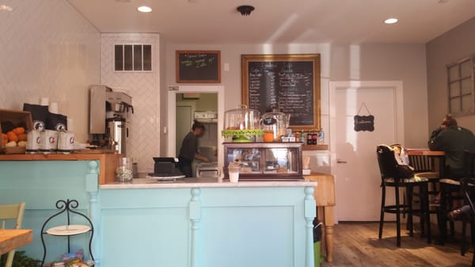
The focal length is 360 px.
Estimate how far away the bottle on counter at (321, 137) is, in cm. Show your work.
Endpoints: (321, 128), (321, 144)
Physical size: about 22.5 cm
Size in pixels = 144 - 128 = 16 px
Depth = focal length * physical size / size in pixels = 360 * 22.5 / 16 = 506.2 cm
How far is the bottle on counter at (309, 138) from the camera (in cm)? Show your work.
Endpoints: (309, 131), (309, 144)
Physical size: about 18.5 cm
Size in pixels = 144 - 131 = 13 px
Depth = focal length * physical size / size in pixels = 360 * 18.5 / 13 = 512.3 cm
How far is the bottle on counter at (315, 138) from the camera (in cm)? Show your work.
Endpoints: (315, 131), (314, 144)
Physical size: about 18.7 cm
Size in pixels = sqrt((315 - 314)^2 + (144 - 131)^2) = 13 px
Depth = focal length * physical size / size in pixels = 360 * 18.7 / 13 = 517.8 cm
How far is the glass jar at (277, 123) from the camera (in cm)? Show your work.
Endpoints: (275, 108), (275, 141)
Physical size: about 26.2 cm
Size in pixels = 141 - 108 = 33 px
Depth = focal length * physical size / size in pixels = 360 * 26.2 / 33 = 285.8 cm
